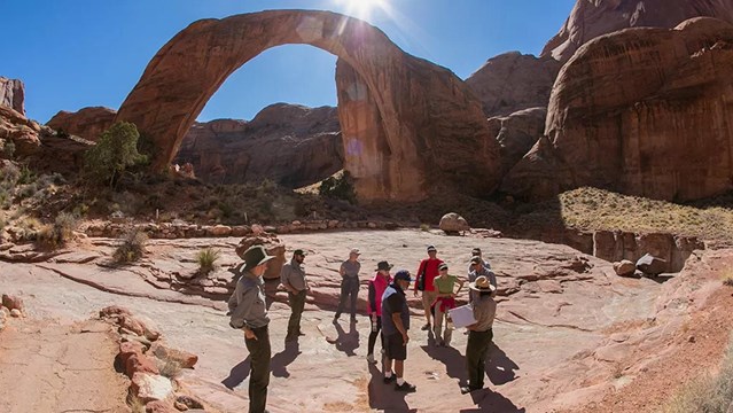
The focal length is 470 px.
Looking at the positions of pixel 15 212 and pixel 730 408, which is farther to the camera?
pixel 15 212

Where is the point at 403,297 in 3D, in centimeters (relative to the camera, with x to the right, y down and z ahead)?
(46, 113, 586)

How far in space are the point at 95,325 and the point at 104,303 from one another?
85.0 inches

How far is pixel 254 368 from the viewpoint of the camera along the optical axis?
15.6 ft

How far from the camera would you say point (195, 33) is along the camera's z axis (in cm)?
3113

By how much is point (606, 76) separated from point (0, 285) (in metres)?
36.9

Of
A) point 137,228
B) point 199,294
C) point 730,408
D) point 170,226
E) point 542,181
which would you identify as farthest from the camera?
point 542,181

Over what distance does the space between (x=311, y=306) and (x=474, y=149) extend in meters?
28.1

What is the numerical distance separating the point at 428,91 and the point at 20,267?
29.8 m

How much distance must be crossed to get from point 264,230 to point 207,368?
9.32 meters

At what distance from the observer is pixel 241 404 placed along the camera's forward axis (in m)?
4.96

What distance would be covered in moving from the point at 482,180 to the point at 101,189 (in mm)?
25590

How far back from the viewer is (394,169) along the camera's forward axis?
34.0m

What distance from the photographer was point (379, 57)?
33470 mm

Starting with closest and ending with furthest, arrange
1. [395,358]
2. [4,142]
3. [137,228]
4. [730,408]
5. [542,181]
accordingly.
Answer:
1. [730,408]
2. [395,358]
3. [137,228]
4. [4,142]
5. [542,181]

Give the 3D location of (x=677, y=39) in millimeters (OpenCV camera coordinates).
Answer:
(22477, -12066, 34150)

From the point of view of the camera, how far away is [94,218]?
54.6 feet

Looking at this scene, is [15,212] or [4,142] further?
[4,142]

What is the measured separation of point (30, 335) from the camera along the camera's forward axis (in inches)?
220

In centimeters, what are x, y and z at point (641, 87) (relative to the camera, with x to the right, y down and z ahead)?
(1952, -842, 3349)

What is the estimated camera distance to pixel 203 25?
104 ft

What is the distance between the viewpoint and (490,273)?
713 cm

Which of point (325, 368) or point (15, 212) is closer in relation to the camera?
point (325, 368)
